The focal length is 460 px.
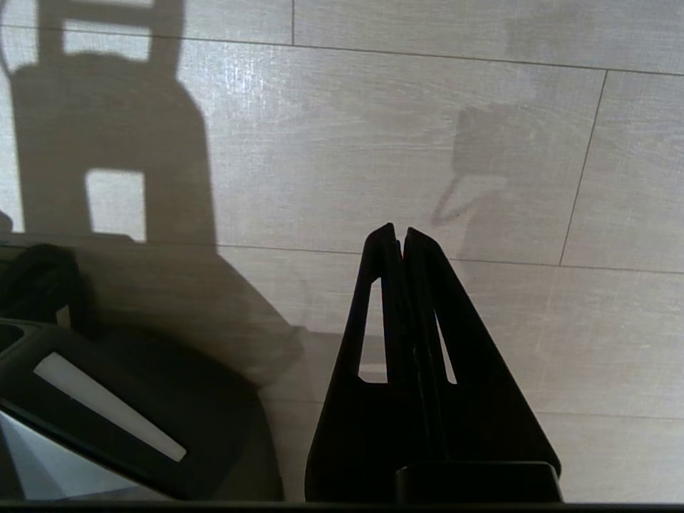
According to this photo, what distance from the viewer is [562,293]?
493mm

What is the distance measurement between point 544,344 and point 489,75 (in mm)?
306

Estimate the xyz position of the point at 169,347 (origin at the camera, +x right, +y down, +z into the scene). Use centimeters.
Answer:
(-19.5, 10.3, 53.2)

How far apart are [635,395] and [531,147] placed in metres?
0.348

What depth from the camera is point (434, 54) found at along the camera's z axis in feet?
1.341

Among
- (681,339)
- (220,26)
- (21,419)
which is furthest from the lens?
(681,339)

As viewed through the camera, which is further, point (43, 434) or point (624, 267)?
point (624, 267)

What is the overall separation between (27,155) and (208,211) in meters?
0.180

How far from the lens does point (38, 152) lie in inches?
18.16

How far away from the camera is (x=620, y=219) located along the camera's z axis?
45.6 cm

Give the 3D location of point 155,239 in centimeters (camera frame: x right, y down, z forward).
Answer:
(-19.4, -1.8, 49.0)

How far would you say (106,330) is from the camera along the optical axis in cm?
53.1

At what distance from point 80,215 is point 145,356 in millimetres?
161

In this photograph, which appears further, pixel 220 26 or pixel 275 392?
pixel 275 392

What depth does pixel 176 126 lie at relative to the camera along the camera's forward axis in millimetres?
446

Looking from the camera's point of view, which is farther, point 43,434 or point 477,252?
point 477,252

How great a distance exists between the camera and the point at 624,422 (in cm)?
55.8

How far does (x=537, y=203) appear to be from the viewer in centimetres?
45.5

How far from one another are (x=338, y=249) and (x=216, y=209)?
0.428 ft

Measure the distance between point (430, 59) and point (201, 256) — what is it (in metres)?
0.303

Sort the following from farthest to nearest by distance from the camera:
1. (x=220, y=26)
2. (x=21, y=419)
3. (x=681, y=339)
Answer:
1. (x=681, y=339)
2. (x=220, y=26)
3. (x=21, y=419)

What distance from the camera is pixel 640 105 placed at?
41.3 cm

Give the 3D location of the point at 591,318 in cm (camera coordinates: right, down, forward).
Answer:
(28.2, 7.1, 50.4)
